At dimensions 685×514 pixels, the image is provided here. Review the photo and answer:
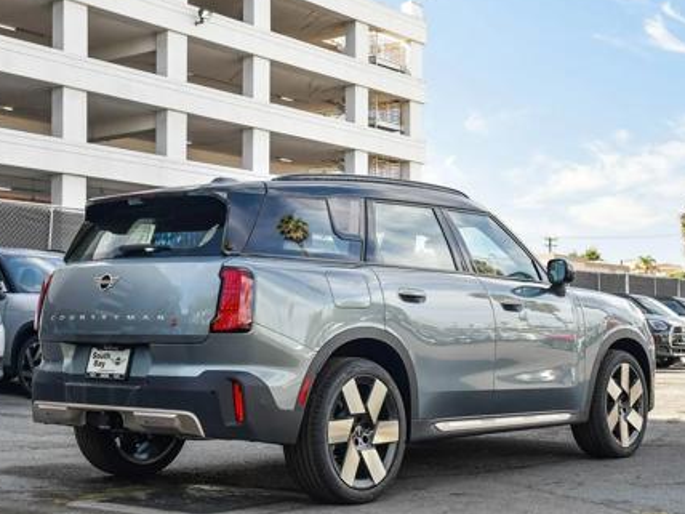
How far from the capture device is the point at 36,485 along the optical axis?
6742mm

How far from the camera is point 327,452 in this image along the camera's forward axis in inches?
241

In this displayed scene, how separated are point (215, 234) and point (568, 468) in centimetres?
326

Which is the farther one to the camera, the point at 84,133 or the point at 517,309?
the point at 84,133

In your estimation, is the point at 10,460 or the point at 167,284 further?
the point at 10,460

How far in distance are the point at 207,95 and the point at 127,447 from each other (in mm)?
37438

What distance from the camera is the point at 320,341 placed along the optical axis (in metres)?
6.20

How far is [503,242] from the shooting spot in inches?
315

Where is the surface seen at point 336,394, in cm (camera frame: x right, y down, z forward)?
(-3, 74, 623)

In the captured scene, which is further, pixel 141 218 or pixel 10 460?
pixel 10 460

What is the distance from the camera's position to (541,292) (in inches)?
315

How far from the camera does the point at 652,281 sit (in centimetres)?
3766

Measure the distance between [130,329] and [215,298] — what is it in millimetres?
571

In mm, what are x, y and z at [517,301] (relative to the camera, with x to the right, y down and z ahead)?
(1158, 296, 7702)

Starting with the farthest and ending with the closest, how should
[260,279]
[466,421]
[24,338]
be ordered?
1. [24,338]
2. [466,421]
3. [260,279]

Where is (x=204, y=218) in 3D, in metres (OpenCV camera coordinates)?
(-0.75, -0.21, 6.34)

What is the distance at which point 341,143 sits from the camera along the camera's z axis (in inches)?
1969

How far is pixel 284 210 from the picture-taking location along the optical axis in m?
6.47

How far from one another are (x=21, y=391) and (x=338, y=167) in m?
39.5

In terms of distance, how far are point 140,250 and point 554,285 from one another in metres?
3.06

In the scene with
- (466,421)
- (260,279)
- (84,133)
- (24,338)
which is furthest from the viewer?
(84,133)

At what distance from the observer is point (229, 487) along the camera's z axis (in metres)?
6.85

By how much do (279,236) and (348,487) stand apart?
4.61 feet
